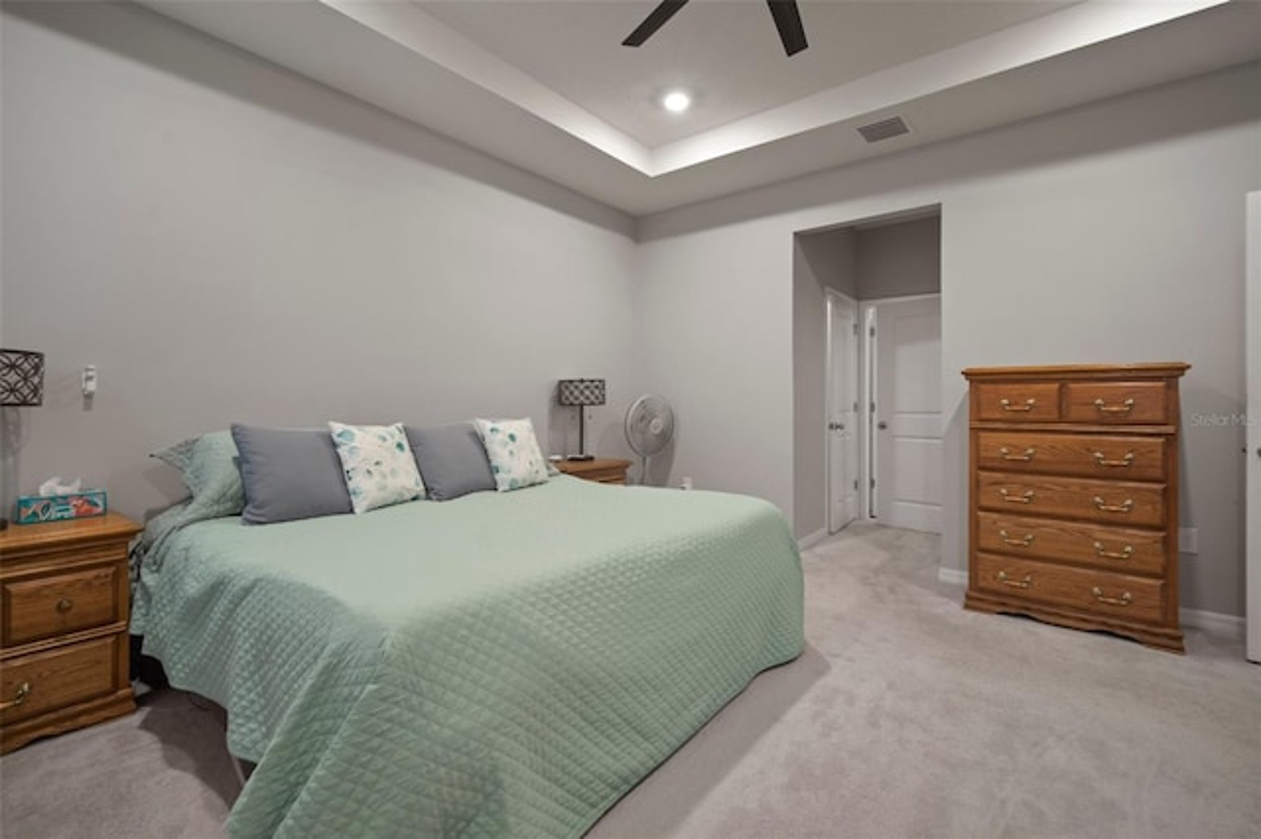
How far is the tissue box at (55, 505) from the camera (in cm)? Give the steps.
Edges: (15, 511), (106, 502)
Real size ≈ 32.3 cm
Size in the image = √((106 − 15)² + (511 − 502)²) = 91 px
Focal length ≈ 590 px
Distance from the camera = focal length × real size / size in the image = 590 × 32.3 / 91 = 209.4 cm
